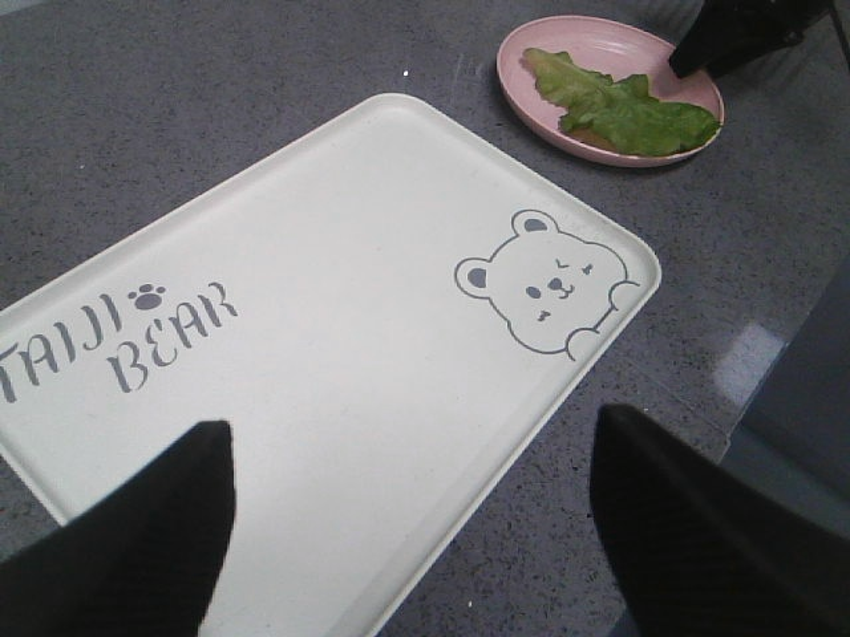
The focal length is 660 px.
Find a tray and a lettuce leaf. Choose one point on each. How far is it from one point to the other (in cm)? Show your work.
Tray: at (359, 301), depth: about 42.0 cm
Lettuce leaf: at (642, 125), depth: about 53.6 cm
Offset across the image: about 26.2 cm
Depth offset = 53.6 - 42.0 = 11.6 cm
Total distance = sqrt(offset across the image^2 + depth offset^2) = sqrt(26.2^2 + 11.6^2) = 28.7 cm
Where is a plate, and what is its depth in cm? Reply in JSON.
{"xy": [603, 45], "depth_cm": 62.9}
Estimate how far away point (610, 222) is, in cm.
47.7
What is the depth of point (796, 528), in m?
0.08
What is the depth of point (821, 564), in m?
0.07
